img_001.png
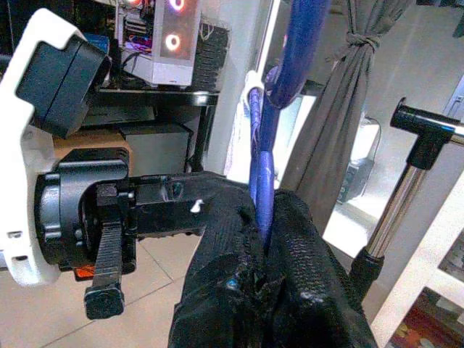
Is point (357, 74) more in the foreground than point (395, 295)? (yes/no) no
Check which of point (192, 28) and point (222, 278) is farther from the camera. Point (192, 28).
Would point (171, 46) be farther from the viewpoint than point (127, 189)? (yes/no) yes
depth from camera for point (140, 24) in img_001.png It's roughly 122.8 cm from the lens.
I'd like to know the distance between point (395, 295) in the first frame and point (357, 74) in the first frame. It comes to 74.1 cm.
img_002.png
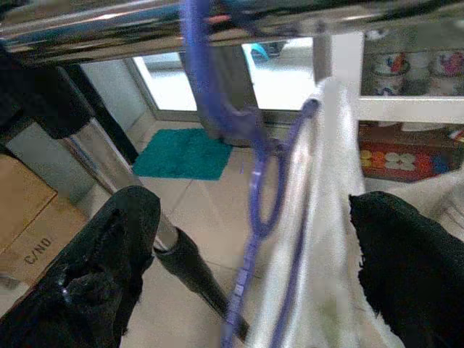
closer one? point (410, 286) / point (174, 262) Going with point (410, 286).
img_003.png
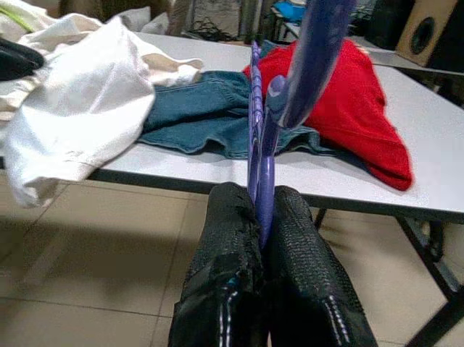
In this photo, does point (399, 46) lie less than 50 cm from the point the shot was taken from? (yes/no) no
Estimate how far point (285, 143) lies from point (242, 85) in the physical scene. 14.5 cm
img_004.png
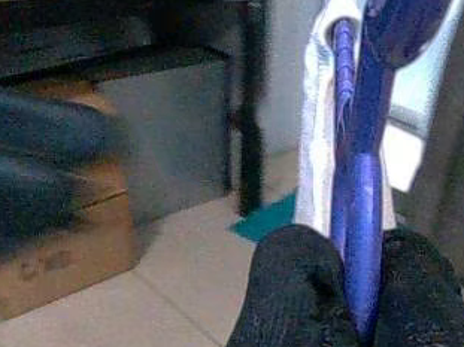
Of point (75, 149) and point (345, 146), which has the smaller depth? Point (345, 146) is nearer.
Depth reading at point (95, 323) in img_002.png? Point (95, 323) in img_002.png sits about 6.3 cm away.
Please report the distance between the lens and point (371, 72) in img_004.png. It's 7.5 cm away.
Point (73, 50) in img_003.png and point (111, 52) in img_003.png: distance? About 3.3 cm, straight-line.
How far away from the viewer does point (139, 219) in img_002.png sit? The depth is 8.6 cm.
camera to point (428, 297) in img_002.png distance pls The depth is 6.7 cm.
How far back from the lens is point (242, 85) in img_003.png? I'd say 42.8 cm.
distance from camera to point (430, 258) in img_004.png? Point (430, 258) in img_004.png sits about 8.3 cm away.
